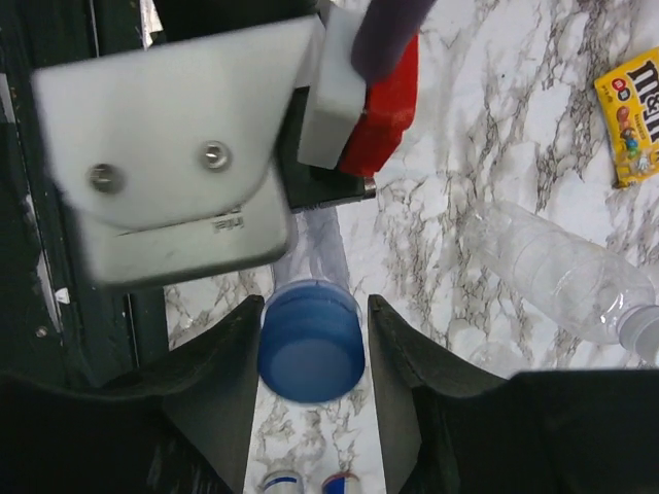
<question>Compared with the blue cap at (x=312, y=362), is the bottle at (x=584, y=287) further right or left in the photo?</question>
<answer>right</answer>
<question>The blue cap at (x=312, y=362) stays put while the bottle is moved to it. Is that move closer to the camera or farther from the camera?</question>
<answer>closer</answer>
